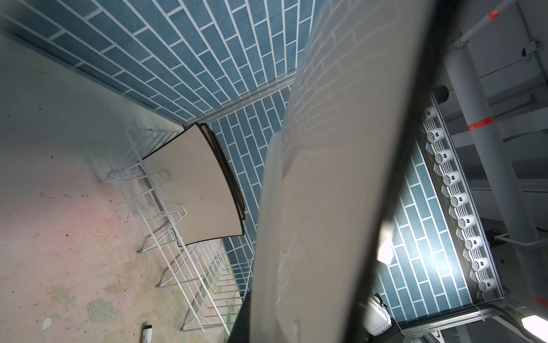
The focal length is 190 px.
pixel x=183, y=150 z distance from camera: 0.379 m
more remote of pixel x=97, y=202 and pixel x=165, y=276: Pixel x=165, y=276
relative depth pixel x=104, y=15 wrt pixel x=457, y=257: -0.390 m
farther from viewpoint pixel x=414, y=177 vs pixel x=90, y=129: Pixel x=414, y=177
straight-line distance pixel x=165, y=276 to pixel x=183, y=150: 0.272 m
